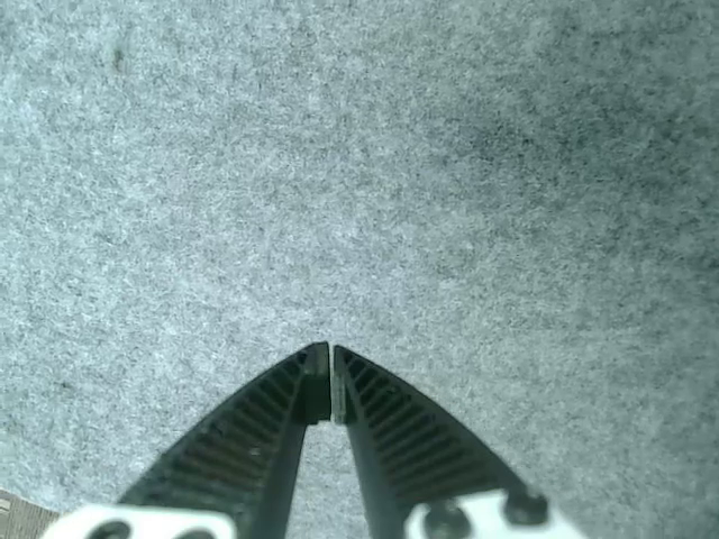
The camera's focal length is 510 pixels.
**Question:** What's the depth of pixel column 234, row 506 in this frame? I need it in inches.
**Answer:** About 3.0 in

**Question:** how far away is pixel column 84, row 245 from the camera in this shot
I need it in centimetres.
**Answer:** About 23.5 cm

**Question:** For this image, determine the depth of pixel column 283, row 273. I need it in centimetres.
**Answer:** About 22.9 cm

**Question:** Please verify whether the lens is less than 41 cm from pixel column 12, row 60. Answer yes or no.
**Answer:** Yes

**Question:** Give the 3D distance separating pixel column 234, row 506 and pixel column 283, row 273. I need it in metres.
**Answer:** About 0.159 m

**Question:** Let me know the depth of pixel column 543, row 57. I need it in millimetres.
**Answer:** About 197 mm

